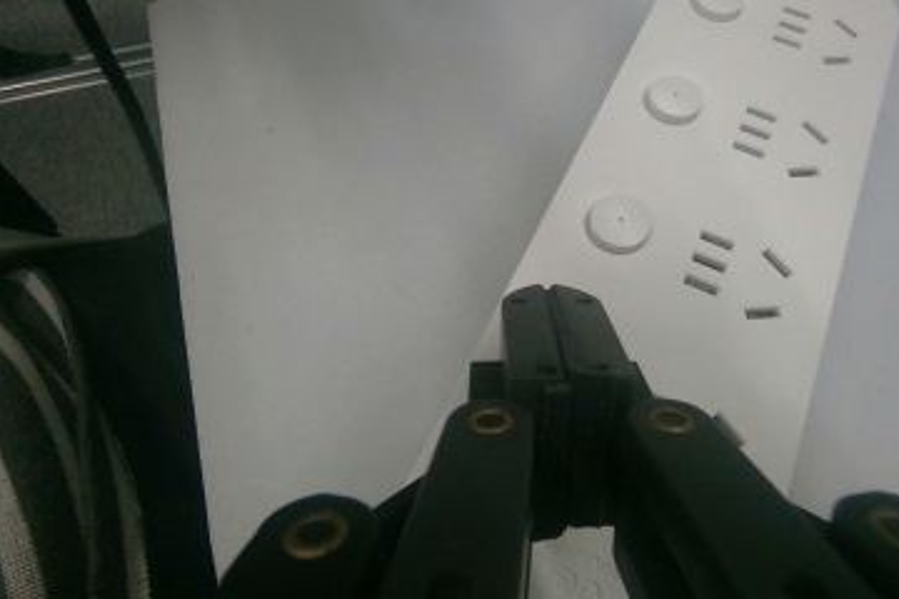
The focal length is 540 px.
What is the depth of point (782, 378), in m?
0.114
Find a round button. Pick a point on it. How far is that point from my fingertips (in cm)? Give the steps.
Where the fingertips would meet: at (529, 330), depth ≈ 11.2 cm
Round button: at (618, 218), depth ≈ 12.7 cm
Forward = object depth - fingertip depth = 12.7 - 11.2 = 1.5 cm
Right of the fingertips ≈ 2.2 cm
Down from the fingertips ≈ -2.5 cm
Distance = sqrt(forward^2 + right^2 + down^2) = sqrt(1.5^2 + 2.2^2 + (-2.5)^2) = 3.7 cm
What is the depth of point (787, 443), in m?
0.108
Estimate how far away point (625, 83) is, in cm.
14.7
